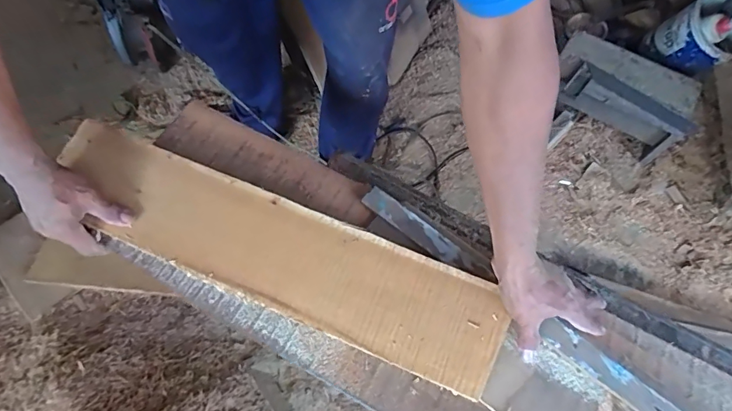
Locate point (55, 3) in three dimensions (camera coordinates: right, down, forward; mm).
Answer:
(-1073, -700, 1519)

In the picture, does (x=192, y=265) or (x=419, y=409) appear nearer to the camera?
(x=419, y=409)

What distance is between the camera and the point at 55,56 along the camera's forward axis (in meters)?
1.398

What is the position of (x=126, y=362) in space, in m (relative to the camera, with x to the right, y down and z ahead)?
(-0.486, 0.321, 0.899)

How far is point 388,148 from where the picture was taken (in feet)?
3.971

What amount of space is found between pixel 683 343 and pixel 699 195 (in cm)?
78.0

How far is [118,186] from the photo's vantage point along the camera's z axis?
1.907 ft

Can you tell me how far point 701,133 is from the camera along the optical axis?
118.3cm

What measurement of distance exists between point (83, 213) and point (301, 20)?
2.427 ft

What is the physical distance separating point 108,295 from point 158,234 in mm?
586

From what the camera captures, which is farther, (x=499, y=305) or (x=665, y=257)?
(x=665, y=257)

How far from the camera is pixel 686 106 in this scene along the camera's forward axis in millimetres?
1089

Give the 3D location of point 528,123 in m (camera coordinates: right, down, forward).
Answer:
(0.143, -0.072, 0.370)

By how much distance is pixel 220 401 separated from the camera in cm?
85.4

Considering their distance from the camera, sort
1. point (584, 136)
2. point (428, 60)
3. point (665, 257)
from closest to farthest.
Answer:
point (665, 257), point (584, 136), point (428, 60)

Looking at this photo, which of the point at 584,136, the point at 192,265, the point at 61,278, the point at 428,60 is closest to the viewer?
the point at 192,265

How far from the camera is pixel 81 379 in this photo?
0.844 m

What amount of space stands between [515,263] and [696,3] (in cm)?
117.2

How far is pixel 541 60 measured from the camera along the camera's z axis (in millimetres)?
343

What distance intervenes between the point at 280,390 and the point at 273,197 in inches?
21.27

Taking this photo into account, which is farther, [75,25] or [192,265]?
[75,25]

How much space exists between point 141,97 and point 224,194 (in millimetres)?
826

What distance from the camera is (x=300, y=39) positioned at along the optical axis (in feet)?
3.613
